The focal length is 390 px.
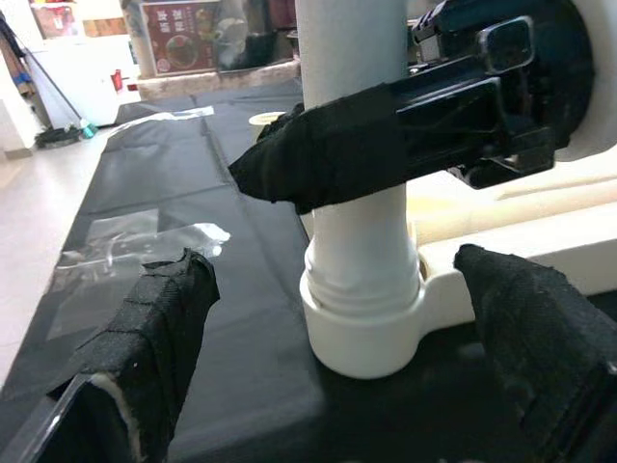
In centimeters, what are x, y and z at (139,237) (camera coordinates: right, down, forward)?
(-13.6, 0.1, 31.3)

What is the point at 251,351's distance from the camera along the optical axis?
0.201 meters

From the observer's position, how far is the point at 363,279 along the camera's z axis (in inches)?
6.53

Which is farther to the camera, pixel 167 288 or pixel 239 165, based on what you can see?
pixel 239 165

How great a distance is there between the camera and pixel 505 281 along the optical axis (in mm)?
82

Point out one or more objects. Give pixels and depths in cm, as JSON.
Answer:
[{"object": "white table leg", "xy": [361, 231], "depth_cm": 15.7}, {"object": "black sheet", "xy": [174, 184], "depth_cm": 40.6}]

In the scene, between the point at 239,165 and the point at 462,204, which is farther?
the point at 462,204

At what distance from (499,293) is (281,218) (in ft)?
0.822

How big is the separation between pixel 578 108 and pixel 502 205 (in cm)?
13.7

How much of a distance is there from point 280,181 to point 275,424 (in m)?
0.113

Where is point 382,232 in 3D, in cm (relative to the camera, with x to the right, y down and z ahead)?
(2.9, -0.1, 15.8)

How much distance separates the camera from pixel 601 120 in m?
0.104

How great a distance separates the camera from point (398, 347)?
18.0cm

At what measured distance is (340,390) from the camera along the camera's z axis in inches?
7.06

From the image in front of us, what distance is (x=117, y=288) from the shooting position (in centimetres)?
25.5

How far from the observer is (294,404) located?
0.174m

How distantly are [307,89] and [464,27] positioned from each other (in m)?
0.057

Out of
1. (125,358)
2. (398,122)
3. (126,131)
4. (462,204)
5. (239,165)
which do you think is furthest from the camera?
(126,131)
